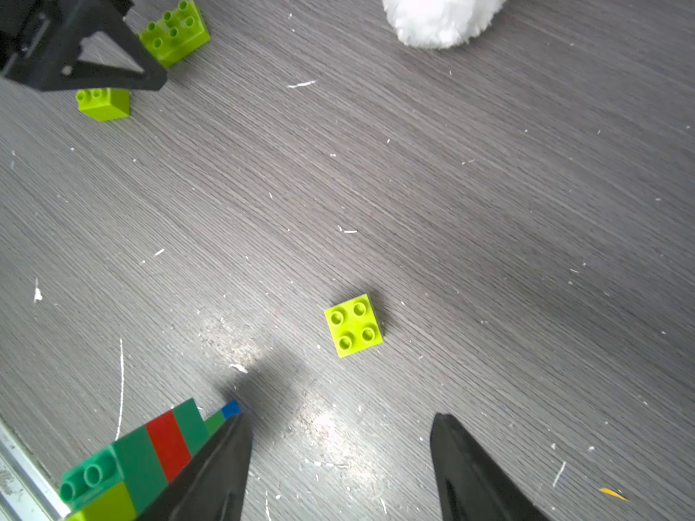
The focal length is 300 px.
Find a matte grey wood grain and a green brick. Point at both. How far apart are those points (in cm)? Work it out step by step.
Matte grey wood grain: pixel (550, 176), depth: about 19.9 cm
Green brick: pixel (351, 320), depth: about 19.8 cm
Gap across the image: about 16.3 cm
Depth gap = 19.9 - 19.8 = 0.1 cm
Straight-line distance = sqrt(gap across the image^2 + depth gap^2) = sqrt(16.3^2 + 0.1^2) = 16.3 cm
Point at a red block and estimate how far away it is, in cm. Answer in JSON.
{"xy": [164, 432], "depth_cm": 16.0}
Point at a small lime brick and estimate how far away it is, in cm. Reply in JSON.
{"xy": [105, 103], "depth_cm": 24.7}
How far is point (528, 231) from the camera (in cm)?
19.9
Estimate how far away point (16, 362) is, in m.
0.271
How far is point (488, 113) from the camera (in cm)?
21.0
